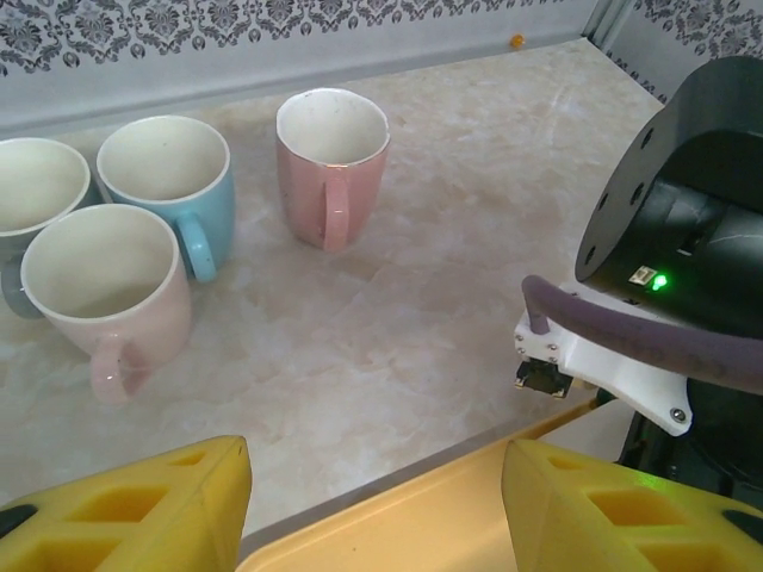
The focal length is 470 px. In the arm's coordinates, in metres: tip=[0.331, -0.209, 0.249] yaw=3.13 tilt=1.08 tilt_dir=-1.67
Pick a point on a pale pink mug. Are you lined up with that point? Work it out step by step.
Pale pink mug: at (101, 271)
Where the gripper would land, going straight down: (313, 564)
Offset right in the image ≈ -0.154 m
Offset up in the image ≈ 0.155 m
Image right, in the arm's axes = (cos(yaw), sin(yaw)) = (cos(3.13), sin(3.13)) = (-1.000, 0.012)
Image up, in the arm's axes = (-sin(yaw), cos(yaw)) = (-0.012, -1.000)
Move = offset right × image right + offset up × image up = -0.154 × (-1.000, 0.012) + 0.155 × (-0.012, -1.000) = (0.152, -0.157) m
Goal = tip + move = (0.331, -0.209) + (0.152, -0.157) = (0.483, -0.366) m
Distance to move = √(0.152² + (-0.157)²) = 0.219 m
Lined up (within 0.02 m)? 0.219 ≥ 0.02, so no
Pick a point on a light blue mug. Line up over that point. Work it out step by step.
Light blue mug: at (165, 166)
Where the gripper would land, going straight down: (313, 564)
Offset right in the image ≈ -0.133 m
Offset up in the image ≈ 0.240 m
Image right, in the arm's axes = (cos(yaw), sin(yaw)) = (cos(3.13), sin(3.13)) = (-1.000, 0.012)
Image up, in the arm's axes = (-sin(yaw), cos(yaw)) = (-0.012, -1.000)
Move = offset right × image right + offset up × image up = -0.133 × (-1.000, 0.012) + 0.240 × (-0.012, -1.000) = (0.130, -0.242) m
Goal = tip + move = (0.331, -0.209) + (0.130, -0.242) = (0.461, -0.451) m
Distance to move = √(0.130² + (-0.242)²) = 0.275 m
Lined up already (within 0.02 m)? 0.275 ≥ 0.02, so no
